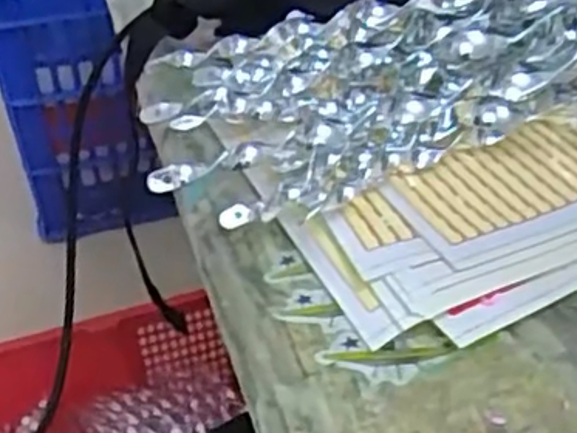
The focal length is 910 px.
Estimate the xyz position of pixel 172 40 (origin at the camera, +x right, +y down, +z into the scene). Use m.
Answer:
(-0.071, -0.108, 0.568)

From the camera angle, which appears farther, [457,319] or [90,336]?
[90,336]

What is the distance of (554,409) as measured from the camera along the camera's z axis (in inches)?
14.55

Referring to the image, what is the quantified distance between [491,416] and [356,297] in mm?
83

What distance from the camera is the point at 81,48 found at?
1.24 metres

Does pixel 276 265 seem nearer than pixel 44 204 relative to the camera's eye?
Yes

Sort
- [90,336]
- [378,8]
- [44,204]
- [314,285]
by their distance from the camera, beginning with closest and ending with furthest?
[314,285] < [378,8] < [90,336] < [44,204]

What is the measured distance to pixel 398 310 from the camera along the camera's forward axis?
40.0cm

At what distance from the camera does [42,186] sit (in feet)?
4.53

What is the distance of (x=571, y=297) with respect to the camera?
1.353 ft

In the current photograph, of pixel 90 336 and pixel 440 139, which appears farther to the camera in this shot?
pixel 90 336

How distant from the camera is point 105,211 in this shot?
1.47 meters

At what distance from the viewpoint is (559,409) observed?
0.37m

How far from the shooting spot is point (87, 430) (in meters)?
1.00

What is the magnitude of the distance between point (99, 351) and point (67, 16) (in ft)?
1.46

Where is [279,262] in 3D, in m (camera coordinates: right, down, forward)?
(-0.004, 0.022, 0.441)

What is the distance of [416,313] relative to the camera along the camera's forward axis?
15.75 inches

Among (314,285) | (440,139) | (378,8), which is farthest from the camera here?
(378,8)

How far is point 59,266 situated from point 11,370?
5.733ft

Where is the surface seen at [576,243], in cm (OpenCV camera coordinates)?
(13.8, 1.3, 43.0)

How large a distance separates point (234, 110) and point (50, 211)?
100.2cm

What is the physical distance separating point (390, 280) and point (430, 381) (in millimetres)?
50

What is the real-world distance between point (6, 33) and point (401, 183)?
0.90 meters
